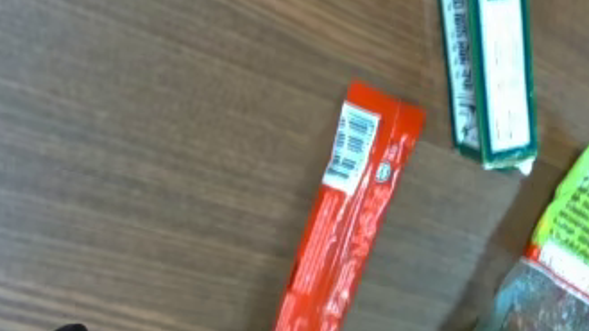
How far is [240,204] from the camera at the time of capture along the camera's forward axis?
0.234 metres

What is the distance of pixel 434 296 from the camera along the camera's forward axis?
0.260 meters

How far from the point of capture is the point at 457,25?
224 mm

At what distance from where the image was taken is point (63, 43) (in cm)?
21.1

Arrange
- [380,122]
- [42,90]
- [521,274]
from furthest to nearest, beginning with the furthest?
[521,274] > [380,122] > [42,90]

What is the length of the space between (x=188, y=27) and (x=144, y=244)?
0.082m

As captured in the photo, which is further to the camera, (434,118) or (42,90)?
(434,118)

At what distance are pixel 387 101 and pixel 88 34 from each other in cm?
11.2

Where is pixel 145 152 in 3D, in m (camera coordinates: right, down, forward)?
(-0.053, -0.005, 0.223)

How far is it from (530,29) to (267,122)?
0.125 m

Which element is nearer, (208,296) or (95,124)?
(95,124)

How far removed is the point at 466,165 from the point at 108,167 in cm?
14.5

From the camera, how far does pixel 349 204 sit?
0.772 ft

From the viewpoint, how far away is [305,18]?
0.225m

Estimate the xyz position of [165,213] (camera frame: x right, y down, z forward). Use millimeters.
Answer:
(-47, 18, 228)

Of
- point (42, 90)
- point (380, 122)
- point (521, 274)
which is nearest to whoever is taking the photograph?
point (42, 90)

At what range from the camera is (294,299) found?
9.28 inches

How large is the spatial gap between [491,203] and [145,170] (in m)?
0.148

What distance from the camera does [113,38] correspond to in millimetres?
213

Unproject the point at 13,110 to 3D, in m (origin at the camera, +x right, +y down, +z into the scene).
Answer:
(-0.092, -0.019, 0.212)

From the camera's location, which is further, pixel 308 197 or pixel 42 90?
pixel 308 197

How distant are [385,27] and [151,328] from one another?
14.9cm

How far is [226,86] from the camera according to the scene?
224 millimetres
